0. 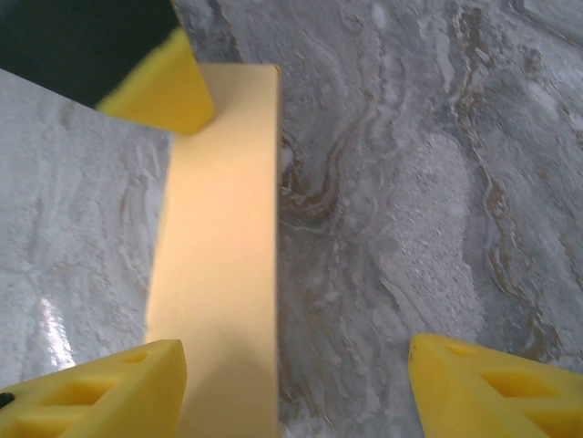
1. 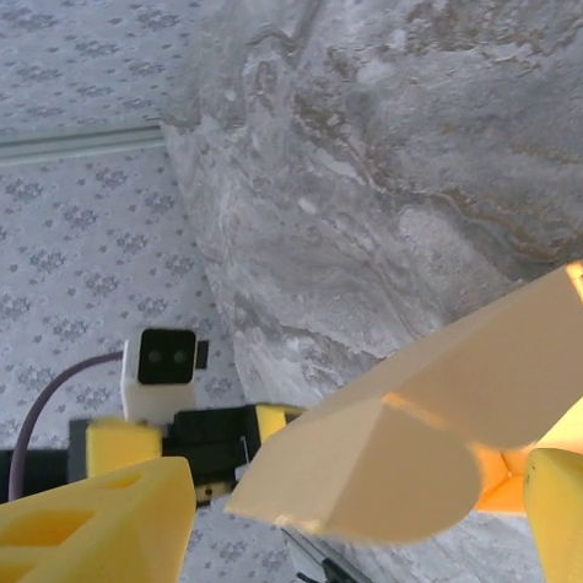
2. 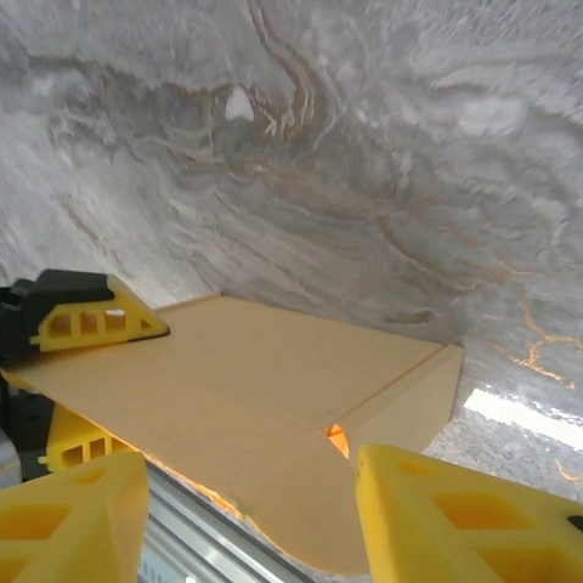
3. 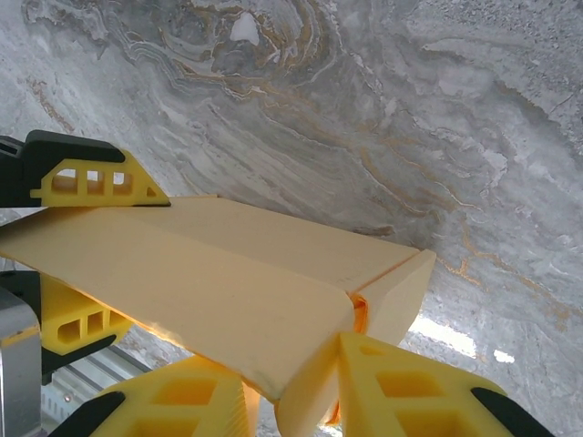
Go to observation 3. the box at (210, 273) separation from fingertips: 4.1cm
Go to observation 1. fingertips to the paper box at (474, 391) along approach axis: 4.8cm
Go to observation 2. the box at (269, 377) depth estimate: 18.4cm
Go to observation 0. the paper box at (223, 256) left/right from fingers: left by 2.4cm
